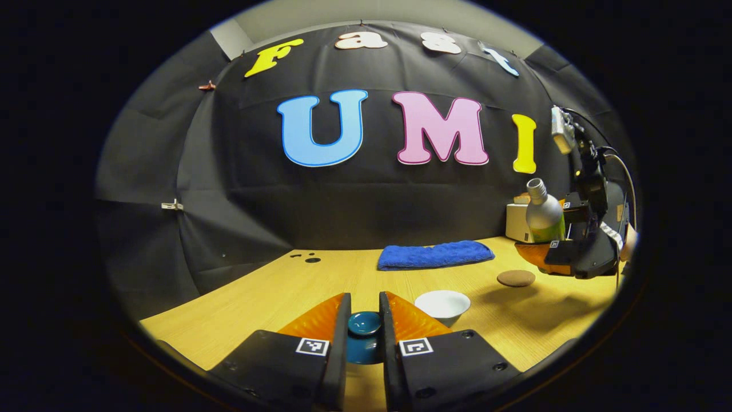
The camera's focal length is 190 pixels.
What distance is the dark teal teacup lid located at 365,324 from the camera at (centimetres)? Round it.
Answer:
10
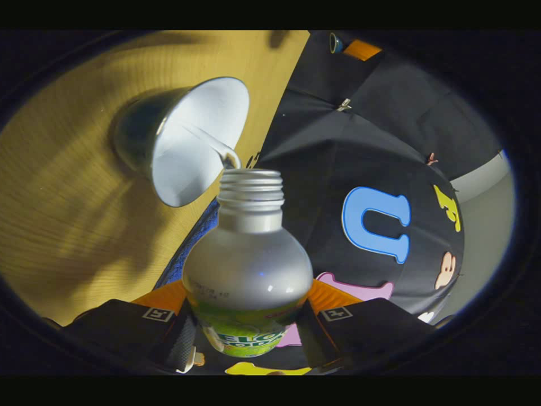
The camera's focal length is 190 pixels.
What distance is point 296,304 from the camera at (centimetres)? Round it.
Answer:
8
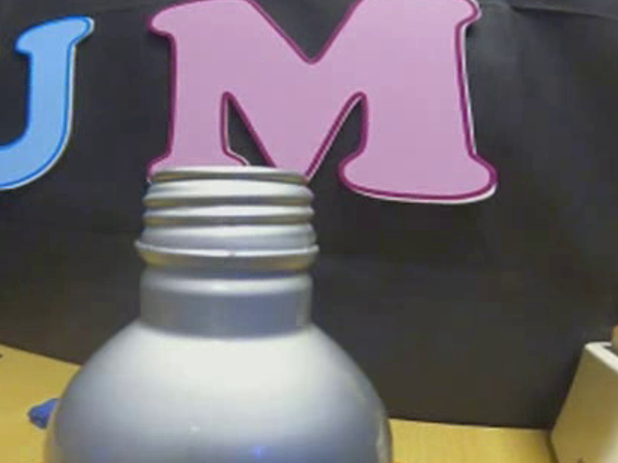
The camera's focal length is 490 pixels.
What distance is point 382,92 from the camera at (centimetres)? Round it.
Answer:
51
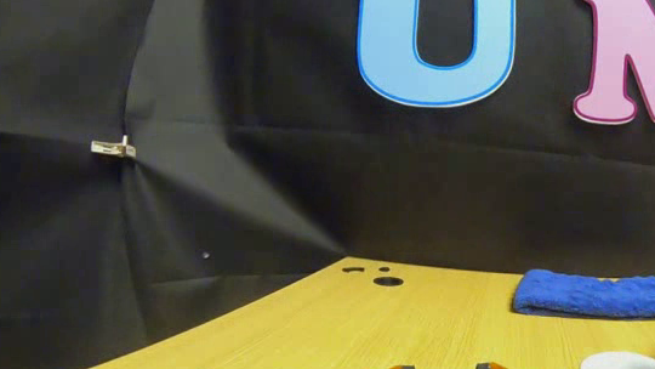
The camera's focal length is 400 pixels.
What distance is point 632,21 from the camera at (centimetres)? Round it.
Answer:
48
